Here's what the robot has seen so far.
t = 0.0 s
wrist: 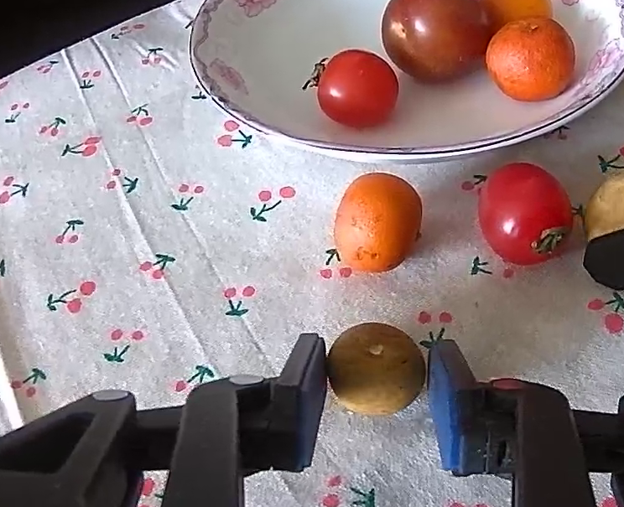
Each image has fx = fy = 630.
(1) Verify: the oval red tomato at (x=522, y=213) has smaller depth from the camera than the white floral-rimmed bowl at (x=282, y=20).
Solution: yes
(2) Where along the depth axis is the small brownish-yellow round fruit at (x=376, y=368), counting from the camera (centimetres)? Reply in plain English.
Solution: The estimated depth of the small brownish-yellow round fruit at (x=376, y=368) from the camera is 14.6 cm.
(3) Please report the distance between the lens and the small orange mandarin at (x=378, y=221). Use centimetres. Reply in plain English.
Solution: From the lens, the small orange mandarin at (x=378, y=221) is about 17.8 cm away.
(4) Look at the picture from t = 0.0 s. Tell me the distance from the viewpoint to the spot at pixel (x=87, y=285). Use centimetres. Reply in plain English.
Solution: The range from the camera to the spot at pixel (x=87, y=285) is 20.6 cm.
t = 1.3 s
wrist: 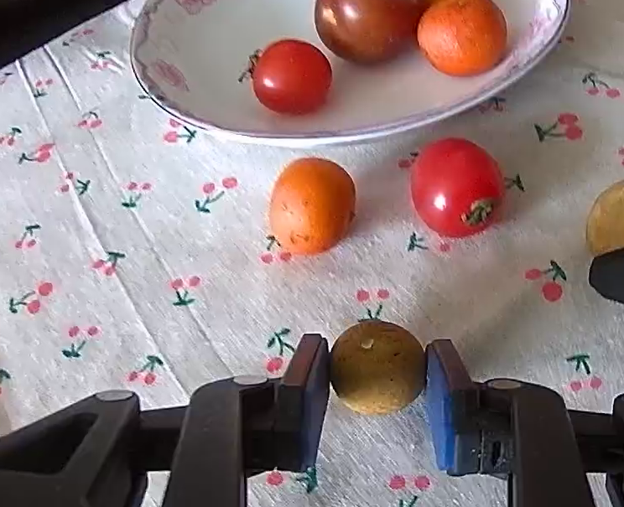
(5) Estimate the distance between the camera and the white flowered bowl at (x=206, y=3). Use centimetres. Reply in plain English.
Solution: In this image, the depth of the white flowered bowl at (x=206, y=3) is roughly 27.5 cm.
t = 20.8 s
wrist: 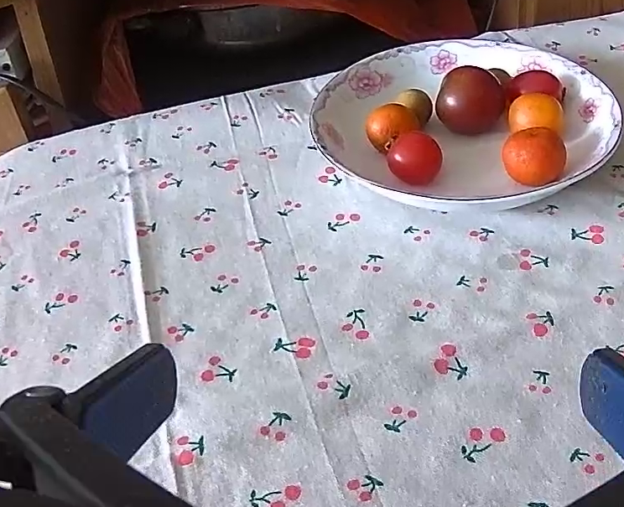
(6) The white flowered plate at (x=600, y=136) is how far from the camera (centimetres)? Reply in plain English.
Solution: From the viewpoint of this photo, the white flowered plate at (x=600, y=136) is 31.4 cm away.
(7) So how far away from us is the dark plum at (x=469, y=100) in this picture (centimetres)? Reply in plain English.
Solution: From the look of it, the dark plum at (x=469, y=100) is 34.4 cm from the camera.
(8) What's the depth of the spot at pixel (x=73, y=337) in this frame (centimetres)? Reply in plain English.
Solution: The spot at pixel (x=73, y=337) lies at roughly 28.6 cm from the camera.
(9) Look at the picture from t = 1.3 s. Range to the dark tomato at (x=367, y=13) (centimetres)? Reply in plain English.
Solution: The depth of the dark tomato at (x=367, y=13) is 21.7 cm.
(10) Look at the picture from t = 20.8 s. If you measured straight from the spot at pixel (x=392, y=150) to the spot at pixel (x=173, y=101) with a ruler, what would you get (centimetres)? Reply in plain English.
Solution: A string stretched from the spot at pixel (x=392, y=150) to the spot at pixel (x=173, y=101) would measure 24.7 cm.
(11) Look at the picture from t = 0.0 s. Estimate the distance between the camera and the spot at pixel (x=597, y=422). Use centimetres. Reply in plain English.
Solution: The distance from the camera to the spot at pixel (x=597, y=422) is 9.2 cm.
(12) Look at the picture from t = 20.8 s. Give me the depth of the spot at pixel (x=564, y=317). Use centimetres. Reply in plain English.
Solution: Looking through the camera, the spot at pixel (x=564, y=317) is about 25.9 cm away.
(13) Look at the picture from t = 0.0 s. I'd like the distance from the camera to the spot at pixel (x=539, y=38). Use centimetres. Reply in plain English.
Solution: From the lens, the spot at pixel (x=539, y=38) is about 20.1 cm away.
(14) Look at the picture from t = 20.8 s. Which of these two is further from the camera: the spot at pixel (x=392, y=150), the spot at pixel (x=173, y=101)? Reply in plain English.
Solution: Out of the spot at pixel (x=392, y=150) and the spot at pixel (x=173, y=101), the one further from the camera is the spot at pixel (x=173, y=101).
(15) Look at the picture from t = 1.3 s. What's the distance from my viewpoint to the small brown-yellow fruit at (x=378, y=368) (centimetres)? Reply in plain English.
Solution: The image puts the small brown-yellow fruit at (x=378, y=368) at a depth of 14.4 cm.
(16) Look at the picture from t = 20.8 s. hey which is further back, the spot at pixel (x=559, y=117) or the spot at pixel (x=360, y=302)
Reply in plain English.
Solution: Seen from the camera, of the spot at pixel (x=559, y=117) and the spot at pixel (x=360, y=302) the further one is the spot at pixel (x=559, y=117).
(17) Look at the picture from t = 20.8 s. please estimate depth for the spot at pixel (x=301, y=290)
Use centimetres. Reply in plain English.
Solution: The spot at pixel (x=301, y=290) is at a depth of 29.7 cm.
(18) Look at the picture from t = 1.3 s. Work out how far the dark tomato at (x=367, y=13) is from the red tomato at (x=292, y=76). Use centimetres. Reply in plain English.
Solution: Between the dark tomato at (x=367, y=13) and the red tomato at (x=292, y=76), the distance is 3.7 cm.
